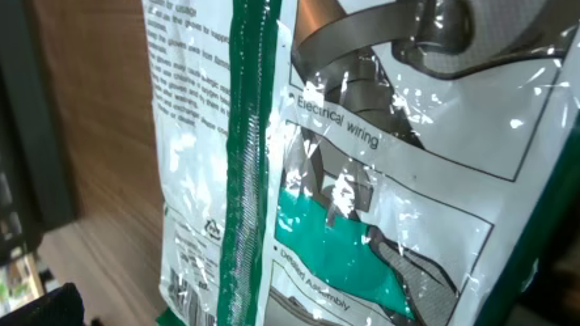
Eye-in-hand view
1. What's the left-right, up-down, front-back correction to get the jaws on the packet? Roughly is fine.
21 millimeters to the right, 54 millimeters up and 8 millimeters forward
